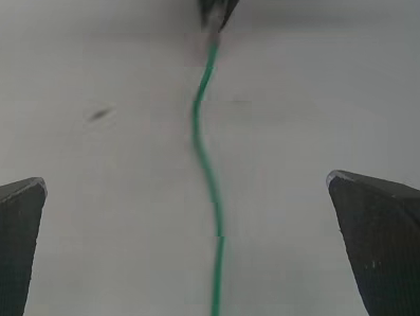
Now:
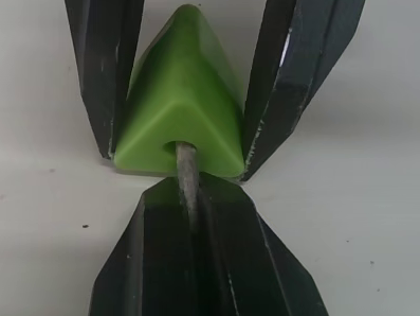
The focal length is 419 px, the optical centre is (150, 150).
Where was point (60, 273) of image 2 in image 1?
[161, 126]
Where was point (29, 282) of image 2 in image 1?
[145, 131]
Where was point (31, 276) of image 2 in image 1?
[146, 128]
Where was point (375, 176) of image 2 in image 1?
[332, 71]
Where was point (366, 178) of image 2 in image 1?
[327, 72]
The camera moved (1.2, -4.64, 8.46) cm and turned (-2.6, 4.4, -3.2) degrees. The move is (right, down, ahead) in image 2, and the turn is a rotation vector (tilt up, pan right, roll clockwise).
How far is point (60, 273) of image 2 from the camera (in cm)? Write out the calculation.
Same point in image 1: (161, 126)
Lens distortion: small
Without the rotation = (161, 126) rotated by (2.6, -4.4, 3.2) degrees = (131, 107)
Disparity in y = 107 − 273 = -166 px
Pixels from centre = 107 − 150 = -43 px
Depth = (focal length × move down − pixels from centre × move ahead) ÷ disparity = (419 × (-4.64) − (-43) × 8.46) ÷ (-166) = (-1944.16 − (-363.78)) ÷ (-166) = -1580.38 ÷ (-166) = 9.5 cm
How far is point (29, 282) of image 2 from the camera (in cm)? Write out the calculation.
Same point in image 1: (145, 131)
Lens distortion: small
Without the rotation = (145, 131) rotated by (2.6, -4.4, 3.2) degrees = (114, 111)
Disparity in y = 111 − 282 = -171 px
Pixels from centre = 111 − 150 = -39 px
Depth = (focal length × move down − pixels from centre × move ahead) ÷ disparity = (419 × (-4.64) − (-39) × 8.46) ÷ (-171) = (-1944.16 − (-329.94)) ÷ (-171) = -1614.22 ÷ (-171) = 9.4 cm
